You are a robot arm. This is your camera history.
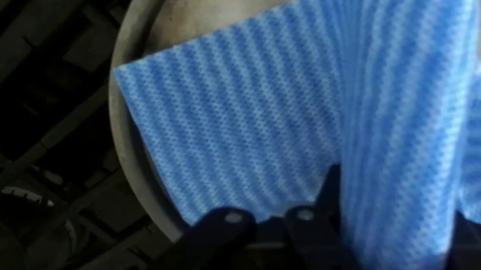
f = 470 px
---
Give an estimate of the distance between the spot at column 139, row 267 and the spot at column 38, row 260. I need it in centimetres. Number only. 10.3
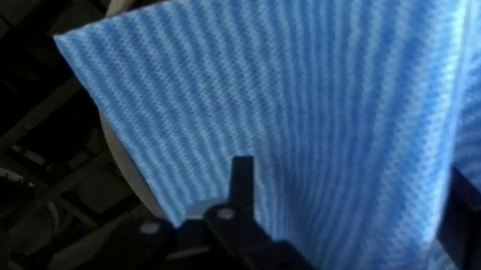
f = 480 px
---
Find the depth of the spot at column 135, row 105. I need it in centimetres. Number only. 17.9
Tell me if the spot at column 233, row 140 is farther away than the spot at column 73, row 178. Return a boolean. false
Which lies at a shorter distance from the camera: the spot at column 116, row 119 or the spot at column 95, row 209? spot at column 116, row 119
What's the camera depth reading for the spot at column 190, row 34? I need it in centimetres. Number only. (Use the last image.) 16.3
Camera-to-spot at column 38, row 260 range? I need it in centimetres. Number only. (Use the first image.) 44.9
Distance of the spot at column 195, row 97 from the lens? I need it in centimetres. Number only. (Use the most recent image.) 17.7
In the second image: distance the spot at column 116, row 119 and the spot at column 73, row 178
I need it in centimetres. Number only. 19.3
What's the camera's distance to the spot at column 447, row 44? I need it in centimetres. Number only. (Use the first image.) 11.9
